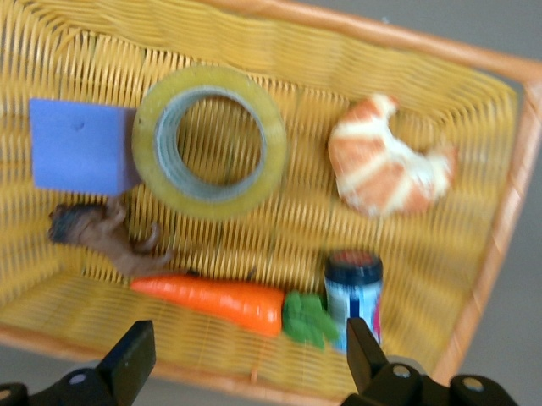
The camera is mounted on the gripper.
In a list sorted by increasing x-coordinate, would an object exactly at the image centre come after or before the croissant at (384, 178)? before
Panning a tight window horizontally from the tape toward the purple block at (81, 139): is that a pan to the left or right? left
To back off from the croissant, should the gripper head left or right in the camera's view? left
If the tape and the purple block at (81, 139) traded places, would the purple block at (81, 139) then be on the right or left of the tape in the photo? right
